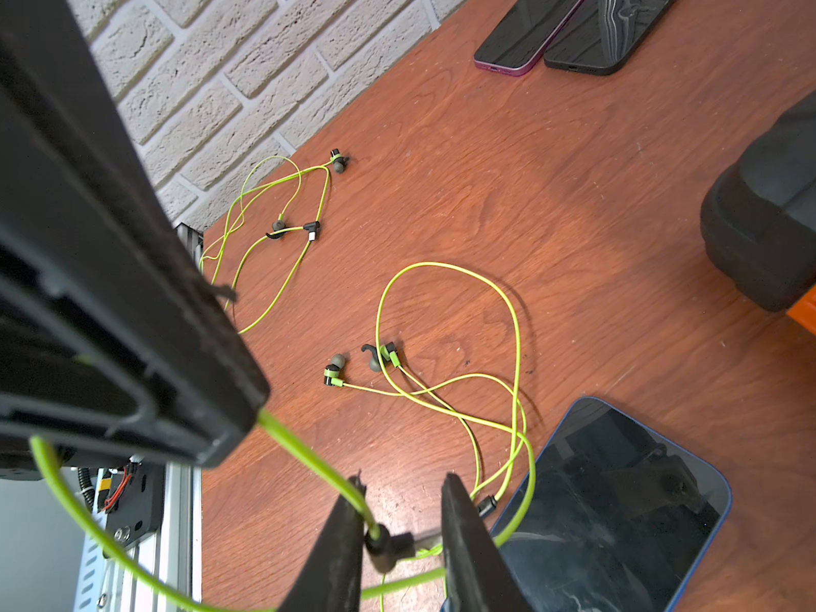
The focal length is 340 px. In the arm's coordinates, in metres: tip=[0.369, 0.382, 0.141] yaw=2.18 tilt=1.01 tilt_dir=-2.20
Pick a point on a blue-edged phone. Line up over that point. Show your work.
Blue-edged phone: pixel (630, 506)
Where the gripper would land: (507, 493)
Error right in the picture: about 0.058 m
Error up in the picture: about -0.004 m
Picture right, in the arm's axes = (cos(yaw), sin(yaw)) = (cos(2.18), sin(2.18)) = (-0.572, 0.820)
Picture up, in the arm's axes = (-sin(yaw), cos(yaw)) = (-0.820, -0.572)
Move = error right * picture right + error up * picture up = 0.058 * (-0.572, 0.820) + (-0.004) * (-0.820, -0.572) = (-0.030, 0.050) m
Target = tip + move = (0.369, 0.382) + (-0.030, 0.050) = (0.339, 0.432) m
Length of the move = sqrt((-0.030)^2 + 0.050^2) = 0.058 m
Already lined up (within 0.02 m)? 0.058 >= 0.02, so no
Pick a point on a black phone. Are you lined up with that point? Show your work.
Black phone: pixel (606, 28)
Where the gripper would land: (507, 493)
Error right in the picture: about 0.120 m
Error up in the picture: about 0.310 m
Picture right, in the arm's axes = (cos(yaw), sin(yaw)) = (cos(2.18), sin(2.18)) = (-0.572, 0.820)
Picture up, in the arm's axes = (-sin(yaw), cos(yaw)) = (-0.820, -0.572)
Move = error right * picture right + error up * picture up = 0.120 * (-0.572, 0.820) + 0.310 * (-0.820, -0.572) = (-0.323, -0.079) m
Target = tip + move = (0.369, 0.382) + (-0.323, -0.079) = (0.046, 0.303) m
Length of the move = sqrt((-0.323)^2 + (-0.079)^2) = 0.333 m
Lined up (within 0.02 m)? 0.333 >= 0.02, so no
